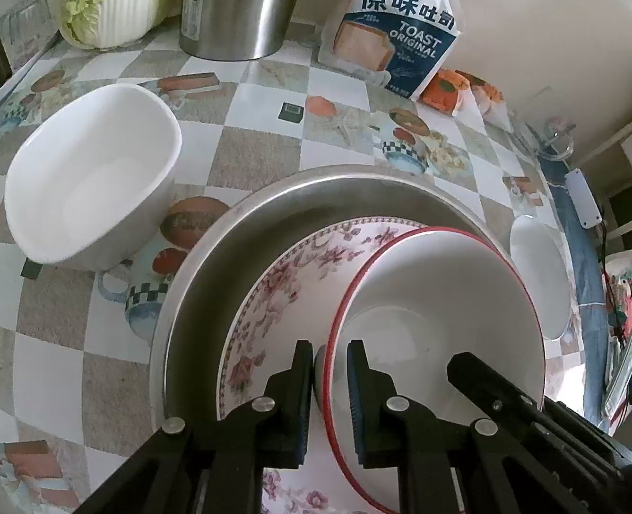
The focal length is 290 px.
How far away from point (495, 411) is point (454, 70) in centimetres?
50.9

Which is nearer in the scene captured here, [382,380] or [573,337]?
[382,380]

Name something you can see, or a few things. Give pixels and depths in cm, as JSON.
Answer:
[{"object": "wide steel basin", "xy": [215, 271], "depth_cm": 11.7}, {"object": "deep white bowl", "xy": [92, 185], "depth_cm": 16.4}, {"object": "floral plate", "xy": [277, 309], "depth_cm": 13.3}, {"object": "shallow white bowl", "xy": [540, 281], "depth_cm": 22.7}]

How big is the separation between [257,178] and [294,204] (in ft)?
0.26

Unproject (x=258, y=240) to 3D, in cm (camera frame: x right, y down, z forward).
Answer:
(-2.6, -0.8, 12.9)

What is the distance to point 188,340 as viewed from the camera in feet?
0.34

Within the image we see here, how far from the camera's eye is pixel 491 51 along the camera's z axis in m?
0.33

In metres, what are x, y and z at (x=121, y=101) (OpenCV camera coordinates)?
(-0.124, -0.100, 0.134)

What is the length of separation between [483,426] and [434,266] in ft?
0.27

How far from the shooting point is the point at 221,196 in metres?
0.19

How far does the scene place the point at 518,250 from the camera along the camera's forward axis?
0.23 metres

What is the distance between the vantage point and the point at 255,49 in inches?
9.82

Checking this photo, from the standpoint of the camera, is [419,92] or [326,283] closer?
[326,283]

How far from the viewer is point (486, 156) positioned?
0.32m

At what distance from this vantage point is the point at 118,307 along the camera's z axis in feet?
0.48

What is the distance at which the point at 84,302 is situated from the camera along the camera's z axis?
0.458 ft

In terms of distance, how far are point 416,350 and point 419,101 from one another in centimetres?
30.5

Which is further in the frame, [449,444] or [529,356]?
[529,356]
